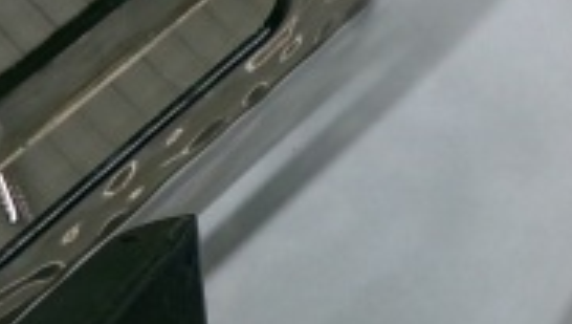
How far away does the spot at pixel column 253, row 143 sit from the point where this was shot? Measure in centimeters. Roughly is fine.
18 centimeters
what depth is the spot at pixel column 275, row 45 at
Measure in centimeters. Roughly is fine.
16 centimeters
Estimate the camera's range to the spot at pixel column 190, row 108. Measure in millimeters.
147 millimeters
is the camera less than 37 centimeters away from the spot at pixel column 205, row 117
yes
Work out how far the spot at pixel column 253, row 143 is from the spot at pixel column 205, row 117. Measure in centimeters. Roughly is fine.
2 centimeters
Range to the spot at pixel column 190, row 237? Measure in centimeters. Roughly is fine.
9 centimeters
